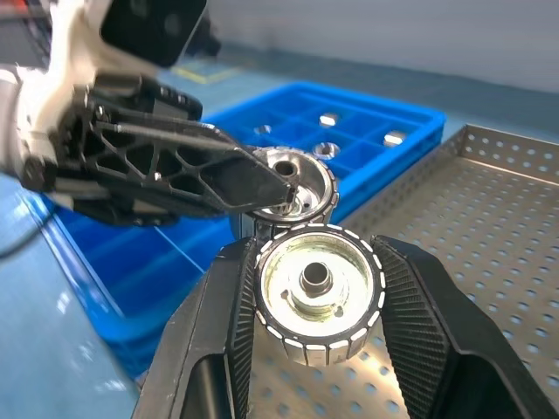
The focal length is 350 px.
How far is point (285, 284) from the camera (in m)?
0.093
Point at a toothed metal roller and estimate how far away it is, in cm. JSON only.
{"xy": [319, 288], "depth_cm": 8.5}
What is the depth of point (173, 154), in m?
0.108
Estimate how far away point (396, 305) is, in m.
0.081
